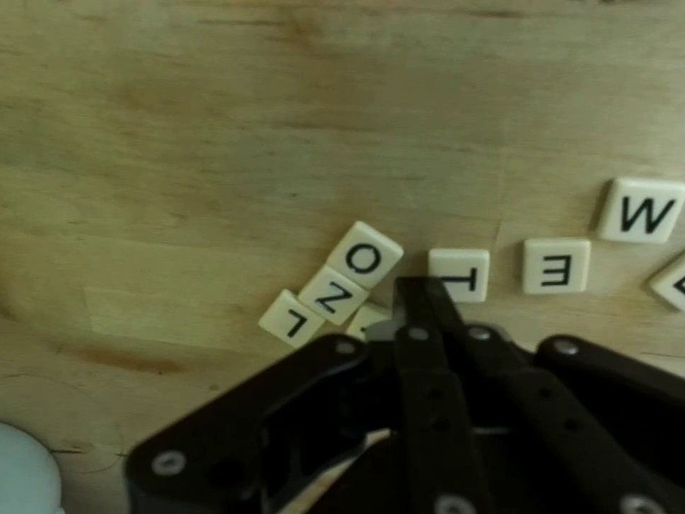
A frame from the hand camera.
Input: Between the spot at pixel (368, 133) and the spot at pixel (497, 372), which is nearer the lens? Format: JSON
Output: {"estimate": "spot at pixel (497, 372)"}
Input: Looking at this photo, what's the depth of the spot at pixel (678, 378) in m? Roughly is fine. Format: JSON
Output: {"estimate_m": 0.11}
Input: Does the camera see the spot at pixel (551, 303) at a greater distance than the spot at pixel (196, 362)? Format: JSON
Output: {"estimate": false}
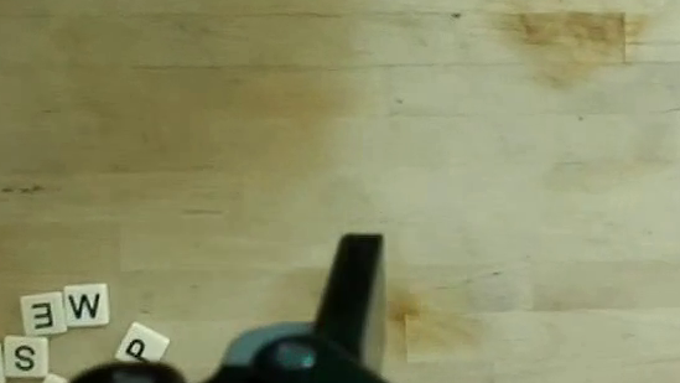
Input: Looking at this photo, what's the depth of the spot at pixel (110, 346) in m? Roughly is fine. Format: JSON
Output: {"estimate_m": 0.44}
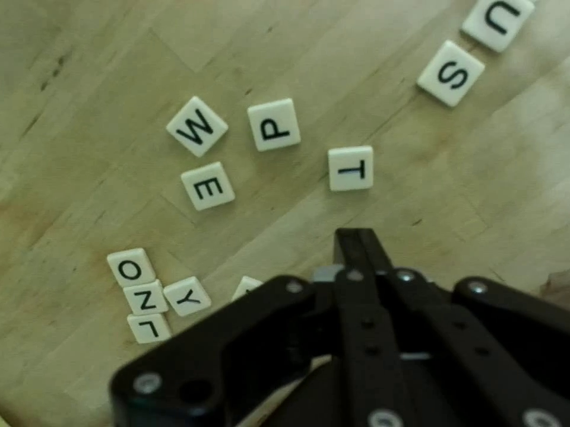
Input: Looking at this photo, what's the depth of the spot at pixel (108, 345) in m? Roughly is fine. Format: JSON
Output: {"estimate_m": 0.24}
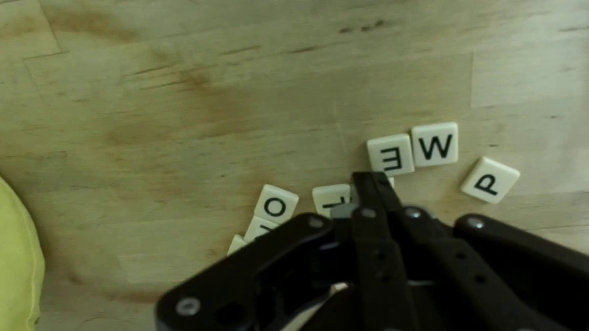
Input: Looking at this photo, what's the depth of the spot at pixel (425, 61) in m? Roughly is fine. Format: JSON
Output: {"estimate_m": 0.15}
